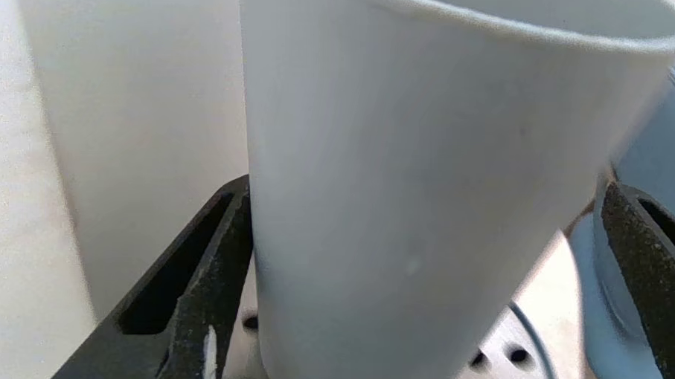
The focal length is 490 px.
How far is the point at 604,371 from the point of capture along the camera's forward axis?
82.6 cm

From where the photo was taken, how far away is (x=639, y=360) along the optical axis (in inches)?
30.81

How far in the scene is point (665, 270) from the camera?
0.089m

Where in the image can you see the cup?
[420,158]

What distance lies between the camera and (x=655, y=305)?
0.092 m

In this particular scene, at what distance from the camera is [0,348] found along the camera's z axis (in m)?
0.121

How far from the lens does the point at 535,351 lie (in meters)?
0.168

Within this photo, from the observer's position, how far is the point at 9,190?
0.345 ft

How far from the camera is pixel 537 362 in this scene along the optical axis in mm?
165
